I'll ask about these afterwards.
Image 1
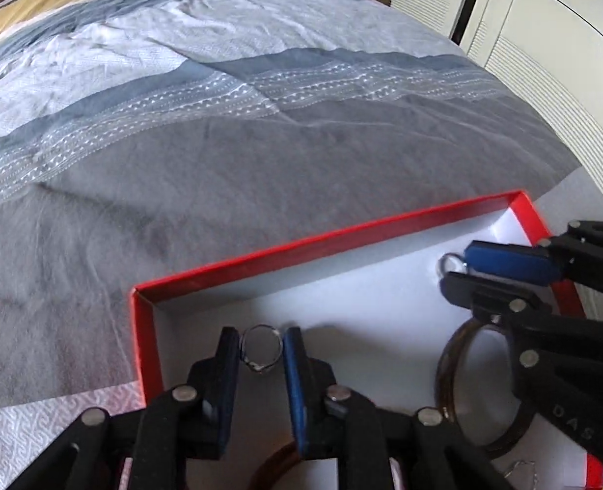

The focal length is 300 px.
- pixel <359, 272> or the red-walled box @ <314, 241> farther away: pixel <359, 272>
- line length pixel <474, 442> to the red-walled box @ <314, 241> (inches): 4.9
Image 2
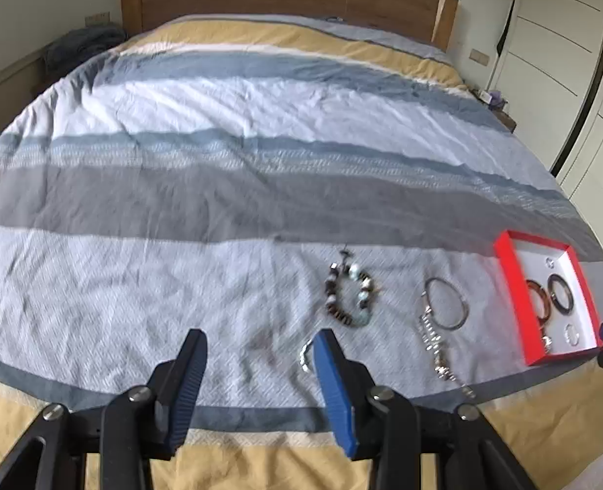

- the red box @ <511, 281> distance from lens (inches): 14.5
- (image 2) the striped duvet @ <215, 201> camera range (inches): 15.0
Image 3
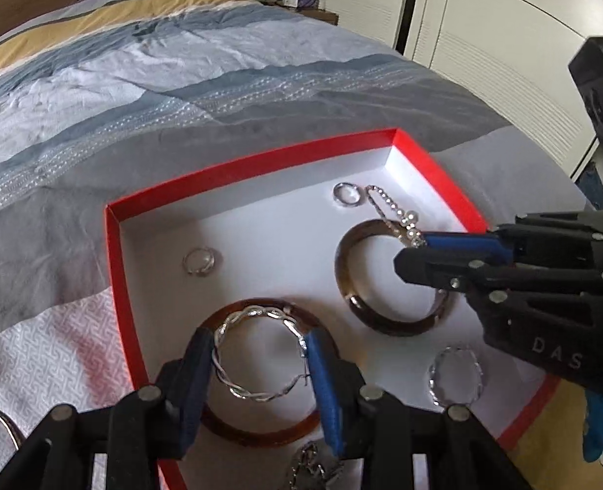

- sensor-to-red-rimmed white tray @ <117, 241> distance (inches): 5.5
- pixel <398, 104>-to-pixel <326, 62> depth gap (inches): 3.0
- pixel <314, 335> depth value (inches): 4.5
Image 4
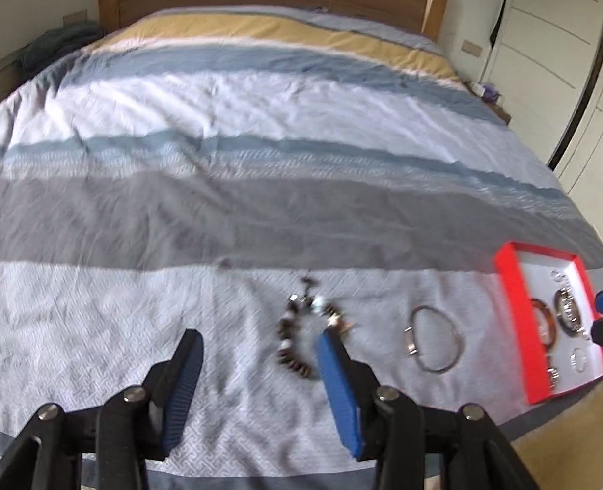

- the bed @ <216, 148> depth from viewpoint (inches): 16.2
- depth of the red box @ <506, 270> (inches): 13.0
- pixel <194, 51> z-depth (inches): 30.2
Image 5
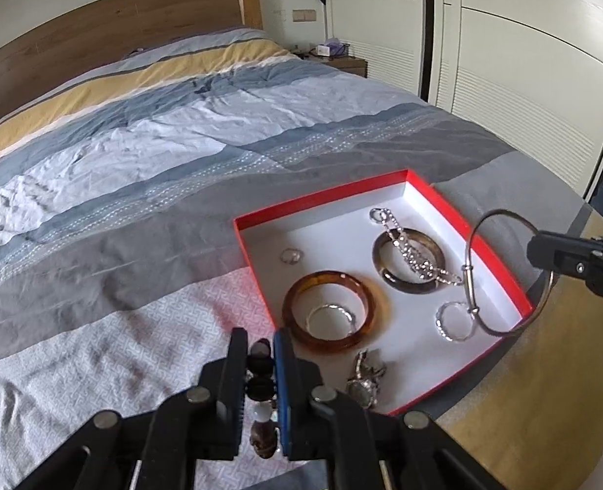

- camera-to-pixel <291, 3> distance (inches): 56.8
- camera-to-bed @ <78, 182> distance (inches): 17.4
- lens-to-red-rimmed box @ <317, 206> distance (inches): 12.1
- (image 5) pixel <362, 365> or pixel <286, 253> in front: pixel <362, 365>
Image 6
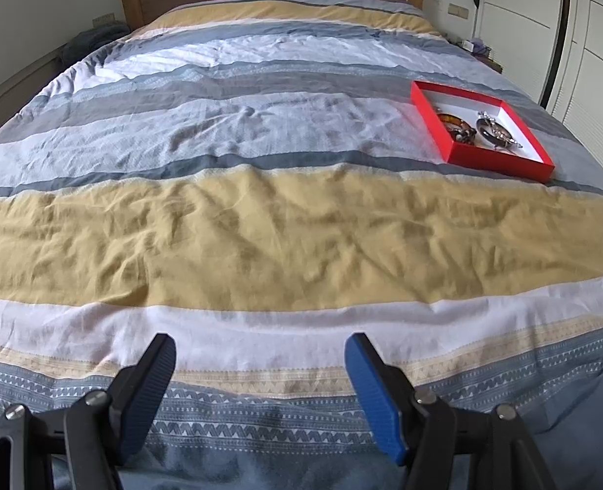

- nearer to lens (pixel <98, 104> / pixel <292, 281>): pixel <292, 281>
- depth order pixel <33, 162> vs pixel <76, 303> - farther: pixel <33, 162>
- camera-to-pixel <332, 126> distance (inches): 15.7
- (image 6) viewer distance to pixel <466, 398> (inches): 6.8
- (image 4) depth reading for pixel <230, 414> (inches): 7.5
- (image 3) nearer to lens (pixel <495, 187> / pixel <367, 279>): pixel <367, 279>
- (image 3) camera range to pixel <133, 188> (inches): 8.0
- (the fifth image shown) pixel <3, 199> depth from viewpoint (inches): 16.7
